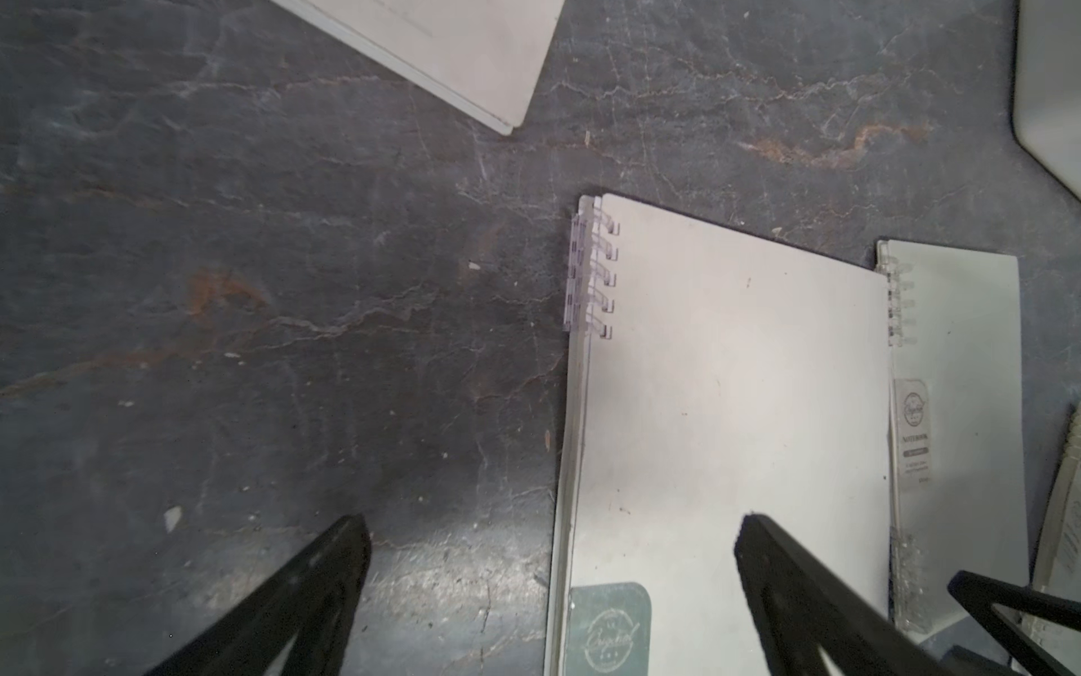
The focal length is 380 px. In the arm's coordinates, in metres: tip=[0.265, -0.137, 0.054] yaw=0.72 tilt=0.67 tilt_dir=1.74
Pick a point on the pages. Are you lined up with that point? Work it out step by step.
Pages: at (566, 456)
Where the gripper would land, going straight down: (499, 488)
Offset right in the picture ≈ 0.026 m
Offset up in the picture ≈ 0.009 m
Picture right, in the arm's axes = (cos(yaw), sin(yaw)) = (cos(0.72), sin(0.72)) = (0.752, 0.659)
Picture up, in the arm's axes = (-sin(yaw), cos(yaw)) = (-0.659, 0.752)
Move = offset right × picture right + offset up × picture up = 0.026 × (0.752, 0.659) + 0.009 × (-0.659, 0.752) = (0.014, 0.024) m
New position = tip + move = (0.265, -0.137) + (0.014, 0.024) = (0.279, -0.113) m
Distance to move = √(0.014² + 0.024²) = 0.028 m
Lined up (within 0.02 m)? 0.028 ≥ 0.02, so no
